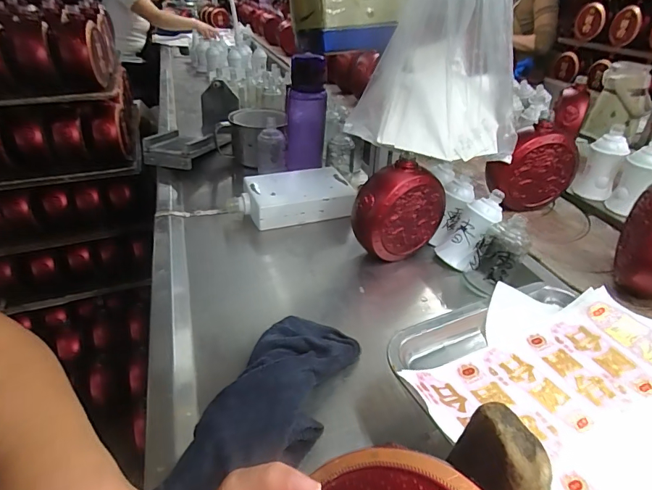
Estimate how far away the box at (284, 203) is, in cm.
70.8
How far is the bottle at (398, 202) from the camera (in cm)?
58.8
